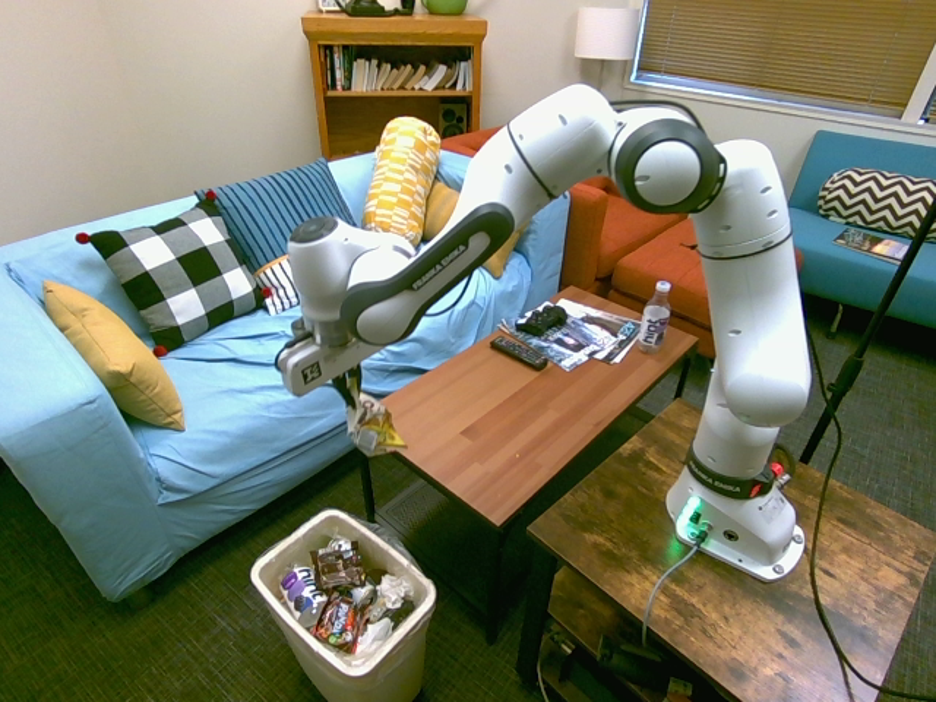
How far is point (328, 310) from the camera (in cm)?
83.0
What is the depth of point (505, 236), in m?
0.707
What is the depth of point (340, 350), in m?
0.912
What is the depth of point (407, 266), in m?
0.723
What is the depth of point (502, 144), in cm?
69.7
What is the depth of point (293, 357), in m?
0.856
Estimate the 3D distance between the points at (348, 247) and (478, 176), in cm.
20.7
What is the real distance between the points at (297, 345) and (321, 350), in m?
0.035
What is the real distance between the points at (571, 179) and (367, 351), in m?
0.436
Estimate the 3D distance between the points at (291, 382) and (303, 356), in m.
0.045
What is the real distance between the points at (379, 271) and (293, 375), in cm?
22.8
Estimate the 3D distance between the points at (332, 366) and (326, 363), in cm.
1.4
